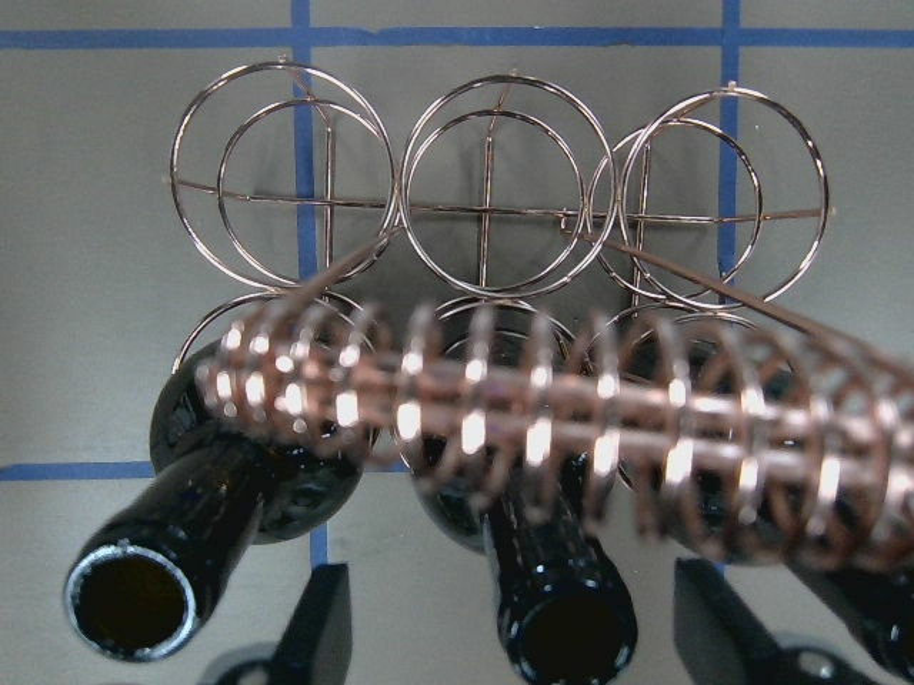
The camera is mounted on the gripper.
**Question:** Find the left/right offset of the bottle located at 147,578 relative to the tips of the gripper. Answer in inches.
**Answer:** 3 inches to the left

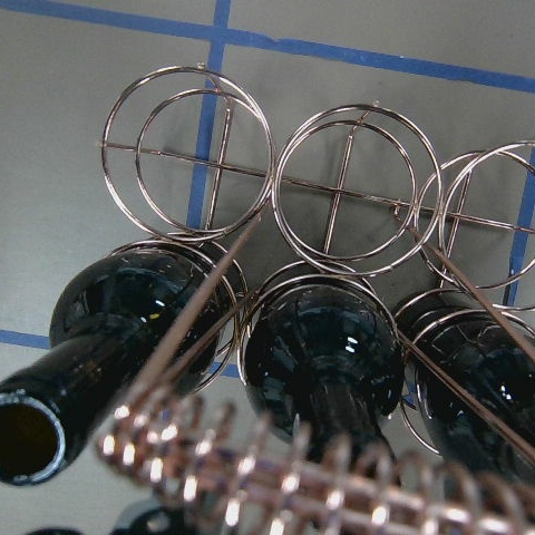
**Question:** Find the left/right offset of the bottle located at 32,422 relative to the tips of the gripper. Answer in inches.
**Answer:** 3 inches to the left

